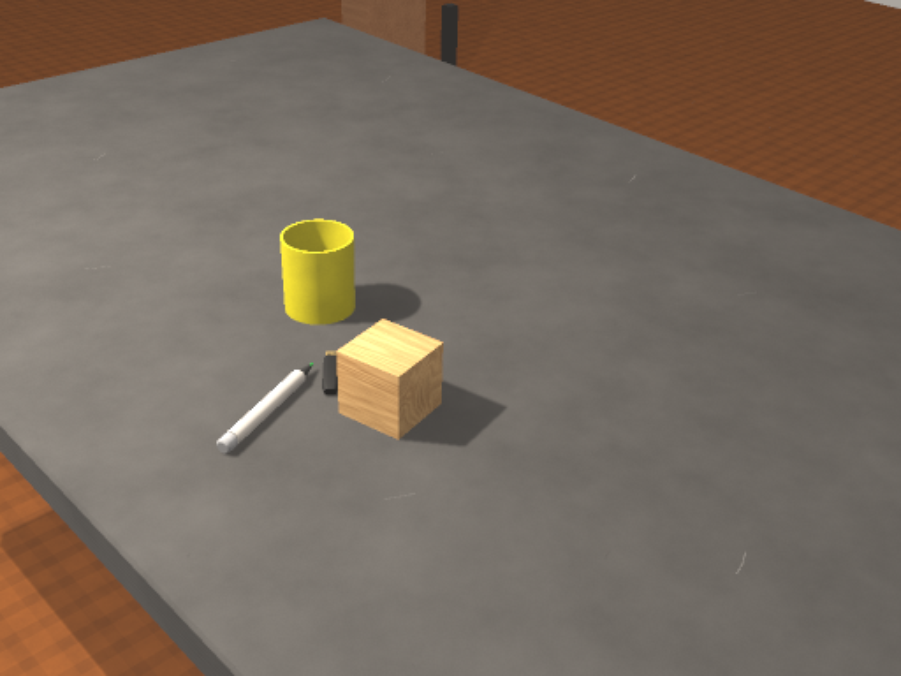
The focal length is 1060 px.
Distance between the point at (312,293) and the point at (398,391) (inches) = 5.4
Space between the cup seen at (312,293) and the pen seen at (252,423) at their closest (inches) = 2.1
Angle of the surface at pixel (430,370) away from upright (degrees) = 0
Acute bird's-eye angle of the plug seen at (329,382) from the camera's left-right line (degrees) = 86
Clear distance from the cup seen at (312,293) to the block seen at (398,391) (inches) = 2.9
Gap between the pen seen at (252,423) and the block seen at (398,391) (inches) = 1.3
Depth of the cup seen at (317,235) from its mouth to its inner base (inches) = 1.9
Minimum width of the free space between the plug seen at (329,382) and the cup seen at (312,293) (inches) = 1.5
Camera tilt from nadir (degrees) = 57
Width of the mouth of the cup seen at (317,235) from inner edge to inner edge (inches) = 1.8
